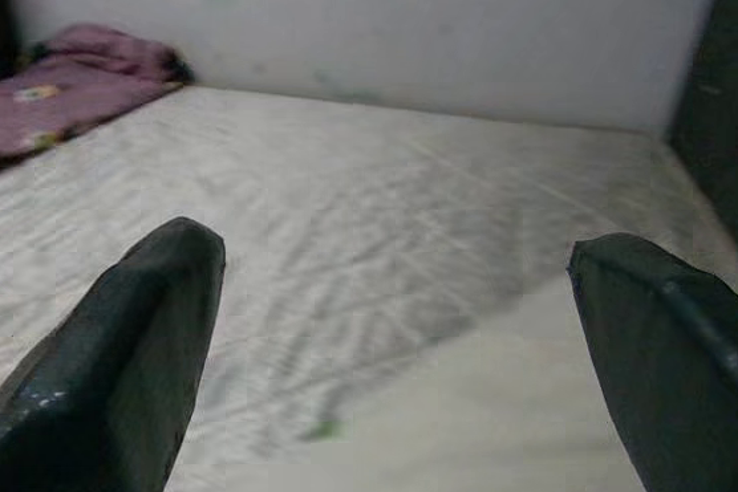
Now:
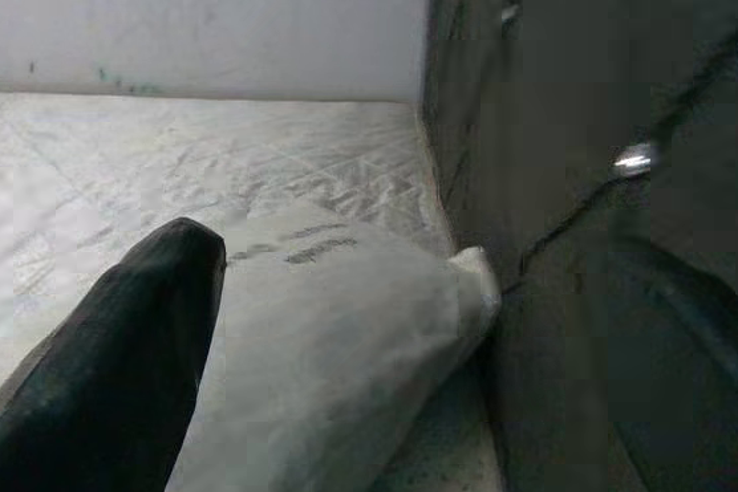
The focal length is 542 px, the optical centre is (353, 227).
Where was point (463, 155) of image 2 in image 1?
out of view
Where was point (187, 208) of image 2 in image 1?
[453, 232]
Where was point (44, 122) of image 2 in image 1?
[277, 124]
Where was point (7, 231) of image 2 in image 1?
[282, 236]
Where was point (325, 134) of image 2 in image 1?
[569, 164]
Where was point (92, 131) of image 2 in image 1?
[325, 138]
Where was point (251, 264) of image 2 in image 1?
hidden
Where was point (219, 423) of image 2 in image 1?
out of view
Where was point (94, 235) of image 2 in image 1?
[368, 251]
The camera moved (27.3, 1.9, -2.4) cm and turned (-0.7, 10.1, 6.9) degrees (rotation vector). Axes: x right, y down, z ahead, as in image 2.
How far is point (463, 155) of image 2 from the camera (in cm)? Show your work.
In image 1: out of view, so can't triangulate
Depth by eye ≈ 69.5 cm
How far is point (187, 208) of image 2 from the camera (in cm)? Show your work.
In image 1: (453, 232)
Lens distortion: small
With the camera's turn undone = (453, 232) rotated by (0.7, -10.1, -6.9) degrees = (356, 219)
Shift in x = 356 - 187 = 169 px
Pixels from centre = 356 - 353 = 3 px
Depth = (focal length × move right - pixels from centre × move ahead) / shift = (542 × 27.3 - 3 × (-2.4)) / 169 = (14796.6 - (-7.2)) / 169 = 14803.8 / 169 = 87.6 cm
